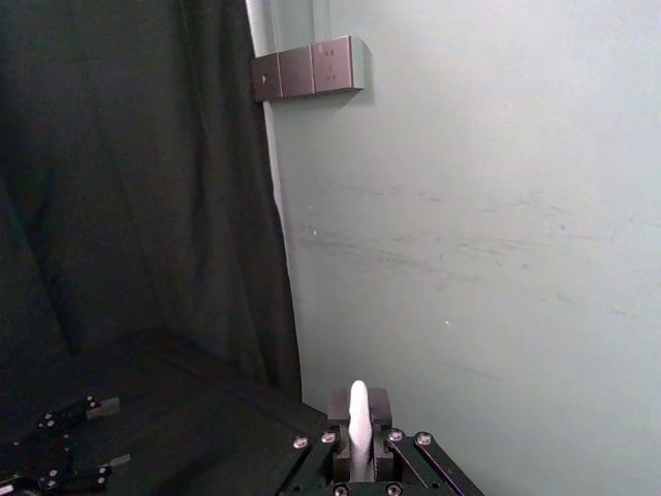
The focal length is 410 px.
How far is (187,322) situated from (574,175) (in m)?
0.845

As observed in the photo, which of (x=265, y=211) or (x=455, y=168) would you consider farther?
(x=265, y=211)

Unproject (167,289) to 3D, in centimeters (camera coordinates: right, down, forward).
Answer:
(-37.4, 9.5, 93.6)

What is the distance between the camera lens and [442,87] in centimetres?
66.6

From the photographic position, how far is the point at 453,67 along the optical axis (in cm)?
64.6

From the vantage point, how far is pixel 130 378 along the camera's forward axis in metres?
0.741

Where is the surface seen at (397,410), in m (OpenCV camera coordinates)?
(0.154, 0.371, 0.927)

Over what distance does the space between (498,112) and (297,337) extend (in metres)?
0.726

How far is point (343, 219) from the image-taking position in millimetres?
876

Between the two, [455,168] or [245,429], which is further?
[455,168]

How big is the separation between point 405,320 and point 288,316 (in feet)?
1.045

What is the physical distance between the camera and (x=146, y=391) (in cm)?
70.3

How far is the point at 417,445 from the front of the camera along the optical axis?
0.433 feet

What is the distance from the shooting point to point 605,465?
2.196 feet

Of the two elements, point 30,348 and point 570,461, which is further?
point 30,348

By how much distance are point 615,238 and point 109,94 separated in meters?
0.890

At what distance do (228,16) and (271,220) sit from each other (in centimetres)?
44.0

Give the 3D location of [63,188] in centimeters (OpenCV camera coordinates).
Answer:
(-50.2, -11.3, 76.0)

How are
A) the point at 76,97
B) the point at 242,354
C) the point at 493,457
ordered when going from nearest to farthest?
1. the point at 76,97
2. the point at 493,457
3. the point at 242,354

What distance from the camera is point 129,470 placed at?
0.539 m

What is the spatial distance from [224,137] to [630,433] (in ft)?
3.018

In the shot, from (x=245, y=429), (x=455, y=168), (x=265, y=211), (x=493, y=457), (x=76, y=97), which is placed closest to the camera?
(x=245, y=429)

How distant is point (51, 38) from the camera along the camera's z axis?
696 mm
